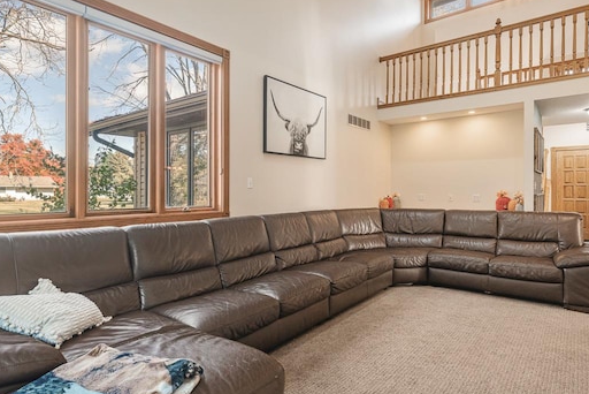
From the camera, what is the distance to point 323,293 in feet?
9.63

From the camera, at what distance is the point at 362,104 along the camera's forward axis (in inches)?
233

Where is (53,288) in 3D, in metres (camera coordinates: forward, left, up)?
(2.04, 1.25, -0.48)

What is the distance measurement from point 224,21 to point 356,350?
10.7 ft

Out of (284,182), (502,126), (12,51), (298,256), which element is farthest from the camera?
(502,126)

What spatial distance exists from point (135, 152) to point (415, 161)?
4.74 m

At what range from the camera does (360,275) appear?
3.43 m

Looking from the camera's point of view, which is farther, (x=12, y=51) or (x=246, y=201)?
(x=246, y=201)

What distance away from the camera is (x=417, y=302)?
3.60 m

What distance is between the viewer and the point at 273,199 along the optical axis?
435cm

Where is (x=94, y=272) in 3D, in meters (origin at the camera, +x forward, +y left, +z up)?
(2.27, 1.16, -0.44)

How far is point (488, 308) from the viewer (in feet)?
11.1

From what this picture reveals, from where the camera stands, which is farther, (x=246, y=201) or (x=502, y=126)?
(x=502, y=126)

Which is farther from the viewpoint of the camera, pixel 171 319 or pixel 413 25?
pixel 413 25

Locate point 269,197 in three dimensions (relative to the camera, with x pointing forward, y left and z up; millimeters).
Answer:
(4305, 275, -5)

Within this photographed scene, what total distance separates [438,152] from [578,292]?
11.1ft

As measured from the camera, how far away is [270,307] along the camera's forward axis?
2.45m

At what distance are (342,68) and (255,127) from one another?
2084 mm

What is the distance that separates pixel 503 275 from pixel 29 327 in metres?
3.82

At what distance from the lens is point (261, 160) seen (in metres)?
4.19

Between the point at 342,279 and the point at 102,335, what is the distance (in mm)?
1876

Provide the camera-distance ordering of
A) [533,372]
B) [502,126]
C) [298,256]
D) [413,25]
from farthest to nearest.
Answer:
[413,25] → [502,126] → [298,256] → [533,372]

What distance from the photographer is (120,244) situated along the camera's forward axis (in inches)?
96.8
